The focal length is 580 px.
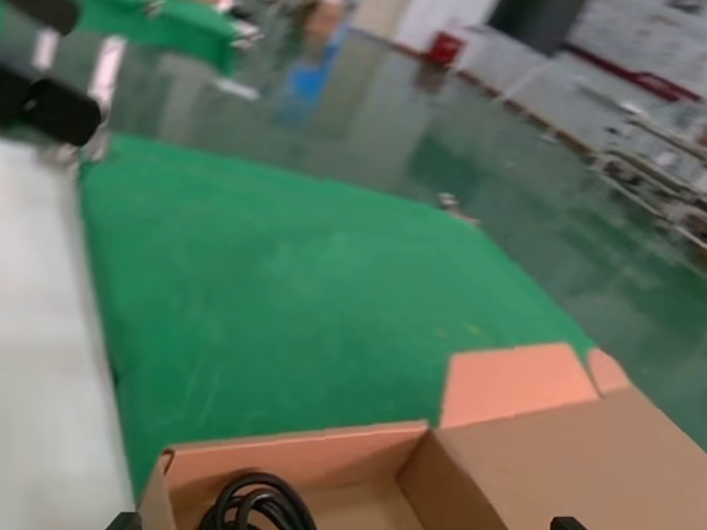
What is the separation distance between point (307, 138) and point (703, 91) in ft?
12.667

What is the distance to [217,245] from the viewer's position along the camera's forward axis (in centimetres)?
51.4

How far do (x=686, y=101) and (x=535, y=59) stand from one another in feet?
5.317

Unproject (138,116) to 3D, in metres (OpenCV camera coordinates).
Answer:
(-0.907, -0.627, 2.434)

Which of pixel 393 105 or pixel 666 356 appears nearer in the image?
pixel 666 356

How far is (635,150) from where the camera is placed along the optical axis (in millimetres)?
5303

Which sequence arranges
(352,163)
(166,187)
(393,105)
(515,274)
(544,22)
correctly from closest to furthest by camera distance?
(166,187) < (515,274) < (352,163) < (393,105) < (544,22)

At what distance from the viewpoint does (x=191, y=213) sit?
0.540m

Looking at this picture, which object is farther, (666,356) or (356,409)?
(666,356)

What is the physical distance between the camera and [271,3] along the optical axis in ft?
15.889

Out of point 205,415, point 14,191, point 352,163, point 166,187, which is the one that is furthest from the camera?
point 352,163

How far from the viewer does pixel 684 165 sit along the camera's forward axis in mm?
4940

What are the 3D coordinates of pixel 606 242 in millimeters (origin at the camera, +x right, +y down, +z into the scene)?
(1692, -150, 3965)

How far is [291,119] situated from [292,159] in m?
0.577

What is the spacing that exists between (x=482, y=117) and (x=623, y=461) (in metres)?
5.522

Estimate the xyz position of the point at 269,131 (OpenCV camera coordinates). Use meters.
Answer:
(-0.429, -0.674, 2.950)

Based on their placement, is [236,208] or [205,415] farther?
[236,208]

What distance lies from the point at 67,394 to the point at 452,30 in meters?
6.570

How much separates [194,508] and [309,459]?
0.065 metres

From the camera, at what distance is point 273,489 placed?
0.295 metres

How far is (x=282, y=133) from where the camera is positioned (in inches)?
118.00

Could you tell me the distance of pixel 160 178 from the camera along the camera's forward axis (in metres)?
0.572

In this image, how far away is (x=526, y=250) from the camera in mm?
3177
